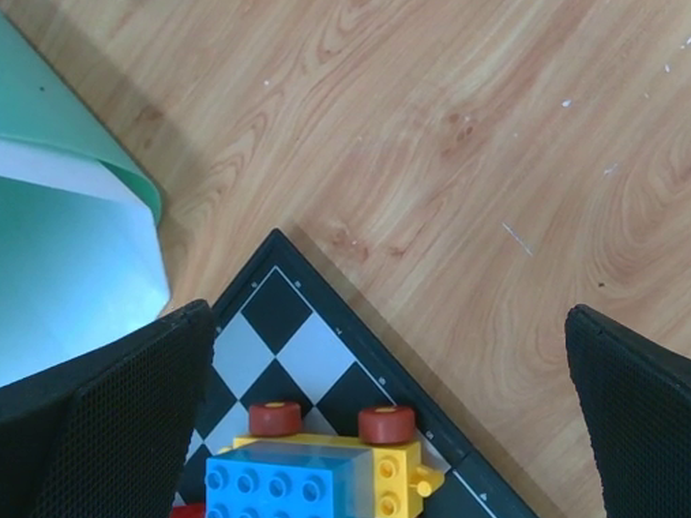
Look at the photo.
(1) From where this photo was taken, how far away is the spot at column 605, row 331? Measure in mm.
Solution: 119 millimetres
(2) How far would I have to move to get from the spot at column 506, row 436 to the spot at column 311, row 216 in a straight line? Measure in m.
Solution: 0.162 metres
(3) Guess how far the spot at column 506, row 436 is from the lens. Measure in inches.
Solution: 11.4 inches
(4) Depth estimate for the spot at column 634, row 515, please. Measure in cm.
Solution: 10.4 centimetres
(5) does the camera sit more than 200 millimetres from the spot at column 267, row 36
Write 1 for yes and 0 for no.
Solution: 1
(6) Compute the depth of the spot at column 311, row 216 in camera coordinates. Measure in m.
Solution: 0.348 metres
